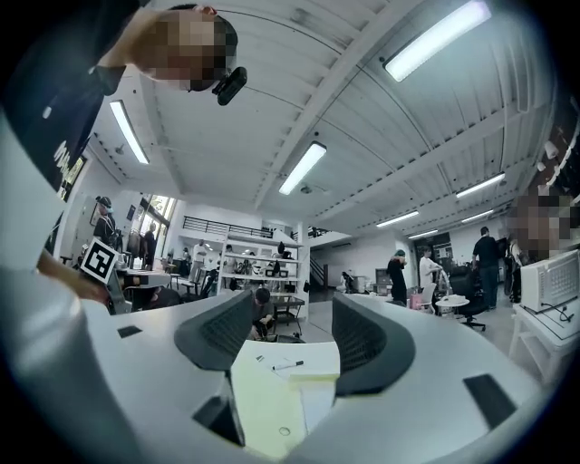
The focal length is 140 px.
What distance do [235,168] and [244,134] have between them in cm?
79.4

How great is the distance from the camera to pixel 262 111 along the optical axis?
1.323 meters

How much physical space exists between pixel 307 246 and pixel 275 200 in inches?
58.52

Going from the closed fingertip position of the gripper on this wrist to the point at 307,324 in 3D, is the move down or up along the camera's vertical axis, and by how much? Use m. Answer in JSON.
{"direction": "down", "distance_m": 2.078}

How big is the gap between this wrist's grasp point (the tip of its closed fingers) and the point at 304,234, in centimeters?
383.7

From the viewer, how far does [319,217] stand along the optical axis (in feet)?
13.354

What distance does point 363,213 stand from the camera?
3749 mm

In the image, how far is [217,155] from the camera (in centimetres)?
197.6

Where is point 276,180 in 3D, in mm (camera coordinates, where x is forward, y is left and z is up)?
(2663, 262, 933)

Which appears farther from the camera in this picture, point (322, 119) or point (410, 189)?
point (410, 189)

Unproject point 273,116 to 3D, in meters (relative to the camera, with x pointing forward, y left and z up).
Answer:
(1.389, 0.202, 1.341)

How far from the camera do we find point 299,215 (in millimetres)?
4054

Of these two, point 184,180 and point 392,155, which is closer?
point 392,155

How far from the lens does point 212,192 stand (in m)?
3.116

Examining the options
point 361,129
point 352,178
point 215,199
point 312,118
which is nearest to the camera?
point 312,118

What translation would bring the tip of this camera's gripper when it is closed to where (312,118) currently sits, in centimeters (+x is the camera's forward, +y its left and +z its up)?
(111.6, -24.3, 121.1)

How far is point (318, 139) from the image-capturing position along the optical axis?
168.4cm

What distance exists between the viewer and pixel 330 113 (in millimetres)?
1306

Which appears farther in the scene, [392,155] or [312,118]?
[392,155]

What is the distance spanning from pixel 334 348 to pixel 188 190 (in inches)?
157.77

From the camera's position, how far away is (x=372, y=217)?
392.5cm

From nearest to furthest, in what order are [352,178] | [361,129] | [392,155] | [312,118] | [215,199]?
[312,118] < [361,129] < [392,155] < [352,178] < [215,199]

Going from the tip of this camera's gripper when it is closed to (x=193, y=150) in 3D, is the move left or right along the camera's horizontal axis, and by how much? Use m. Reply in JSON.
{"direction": "left", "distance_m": 1.586}

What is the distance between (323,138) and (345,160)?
589 millimetres

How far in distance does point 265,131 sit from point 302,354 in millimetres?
2239

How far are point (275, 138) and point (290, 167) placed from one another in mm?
634

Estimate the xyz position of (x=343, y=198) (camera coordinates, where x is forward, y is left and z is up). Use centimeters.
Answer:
(312.6, -127.1, 70.1)
